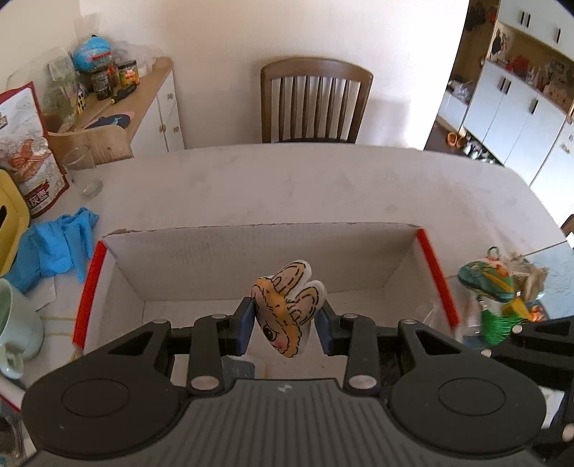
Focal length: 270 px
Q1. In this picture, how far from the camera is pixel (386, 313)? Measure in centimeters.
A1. 27.4

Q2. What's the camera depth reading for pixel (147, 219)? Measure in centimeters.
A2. 34.4

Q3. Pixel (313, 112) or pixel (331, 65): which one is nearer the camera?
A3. pixel (331, 65)

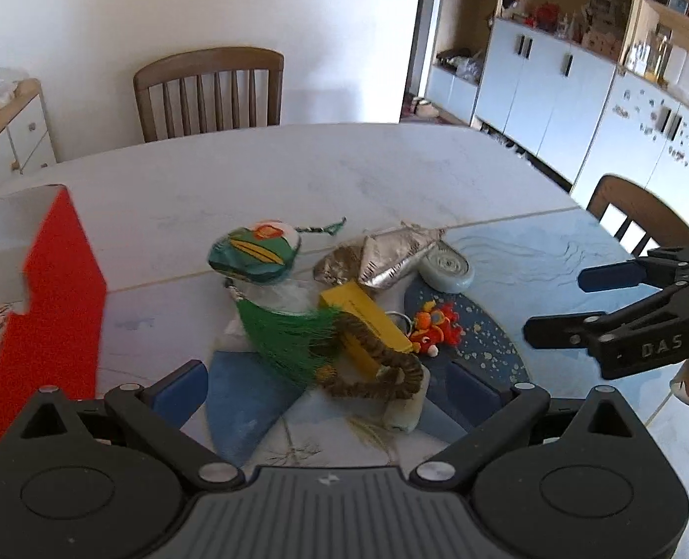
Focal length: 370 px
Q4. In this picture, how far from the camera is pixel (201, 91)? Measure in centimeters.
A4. 96.0

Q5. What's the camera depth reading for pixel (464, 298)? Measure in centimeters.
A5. 32.2

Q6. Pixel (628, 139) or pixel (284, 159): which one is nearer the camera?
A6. pixel (284, 159)

